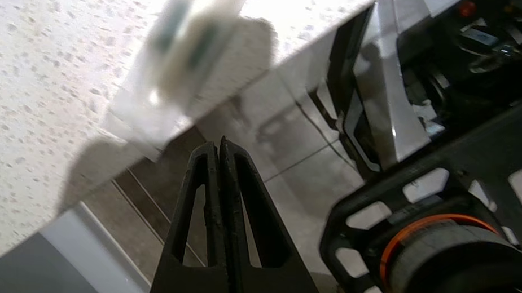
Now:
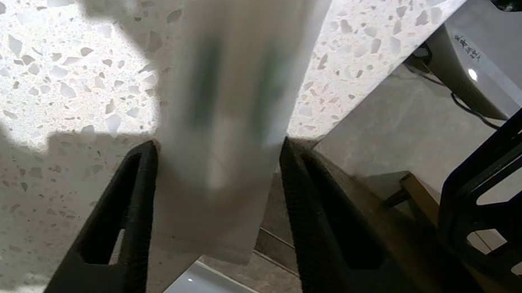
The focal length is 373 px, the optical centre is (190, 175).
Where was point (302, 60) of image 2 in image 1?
[237, 39]
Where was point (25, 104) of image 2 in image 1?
[82, 11]
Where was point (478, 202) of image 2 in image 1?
[347, 222]
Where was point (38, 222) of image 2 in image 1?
[52, 93]
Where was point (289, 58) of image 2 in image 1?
[231, 36]
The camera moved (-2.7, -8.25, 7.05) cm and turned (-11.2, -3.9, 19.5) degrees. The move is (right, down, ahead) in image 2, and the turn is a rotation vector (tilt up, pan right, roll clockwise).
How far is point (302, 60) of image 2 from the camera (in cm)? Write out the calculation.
Same point in image 1: (237, 39)
Lens distortion: small
With the camera's turn undone = (237, 39) rotated by (11.2, 3.9, -19.5) degrees = (202, -65)
Shift in y = -65 − 60 = -125 px
Pixels from centre = -65 − 175 = -240 px
Depth = (focal length × move down − pixels from centre × move ahead) ÷ shift = (373 × (-8.25) − (-240) × 7.05) ÷ (-125) = (-3077.25 − (-1692)) ÷ (-125) = -1385.25 ÷ (-125) = 11.1 cm
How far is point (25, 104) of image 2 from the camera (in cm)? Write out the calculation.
Same point in image 1: (82, 11)
Lens distortion: small
With the camera's turn undone = (82, 11) rotated by (11.2, 3.9, -19.5) degrees = (34, -31)
Shift in y = -31 − 104 = -135 px
Pixels from centre = -31 − 175 = -206 px
Depth = (focal length × move down − pixels from centre × move ahead) ÷ shift = (373 × (-8.25) − (-206) × 7.05) ÷ (-135) = (-3077.25 − (-1452.3)) ÷ (-135) = -1624.95 ÷ (-135) = 12.0 cm
